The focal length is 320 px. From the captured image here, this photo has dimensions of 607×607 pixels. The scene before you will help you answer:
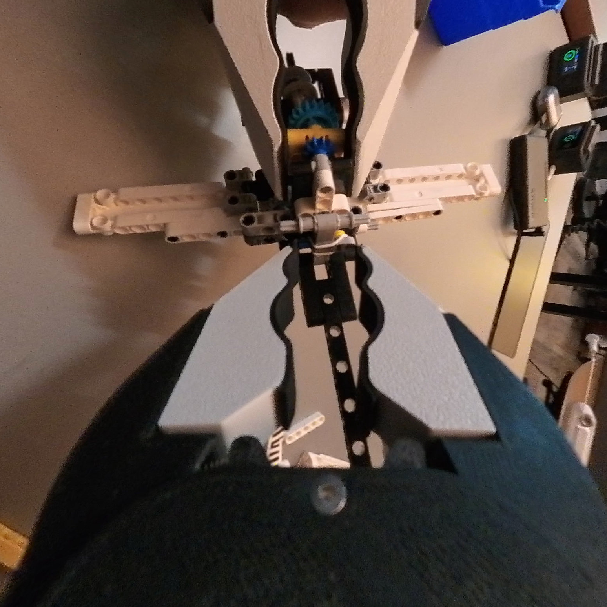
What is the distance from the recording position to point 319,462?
0.292 meters

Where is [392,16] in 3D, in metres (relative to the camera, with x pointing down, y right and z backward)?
(-0.101, 0.032, -0.100)

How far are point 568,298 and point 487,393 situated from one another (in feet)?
12.024

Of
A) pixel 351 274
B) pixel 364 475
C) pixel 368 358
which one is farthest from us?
pixel 351 274

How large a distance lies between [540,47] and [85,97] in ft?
1.926

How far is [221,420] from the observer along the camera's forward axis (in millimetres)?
68

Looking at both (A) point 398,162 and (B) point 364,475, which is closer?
(B) point 364,475

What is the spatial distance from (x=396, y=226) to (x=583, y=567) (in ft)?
0.950

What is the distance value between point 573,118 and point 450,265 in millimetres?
453

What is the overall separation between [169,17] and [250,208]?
12.5 cm

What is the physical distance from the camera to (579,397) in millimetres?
315

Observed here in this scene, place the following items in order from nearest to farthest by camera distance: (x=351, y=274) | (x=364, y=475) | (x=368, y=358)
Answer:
(x=364, y=475) < (x=368, y=358) < (x=351, y=274)

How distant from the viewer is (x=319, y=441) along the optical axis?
298 millimetres

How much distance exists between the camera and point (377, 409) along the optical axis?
2.86 inches

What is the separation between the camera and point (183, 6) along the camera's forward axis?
0.173 metres

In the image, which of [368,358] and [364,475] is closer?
[364,475]

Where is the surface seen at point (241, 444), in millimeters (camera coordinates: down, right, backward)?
(26, -11, -63)

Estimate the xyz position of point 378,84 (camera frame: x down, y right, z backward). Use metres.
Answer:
(-0.082, 0.028, -0.108)

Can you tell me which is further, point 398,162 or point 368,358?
point 398,162

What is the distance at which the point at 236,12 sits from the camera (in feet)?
0.327

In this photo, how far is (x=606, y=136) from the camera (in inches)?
104.70

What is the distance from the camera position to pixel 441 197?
17.2cm

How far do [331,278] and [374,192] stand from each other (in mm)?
58
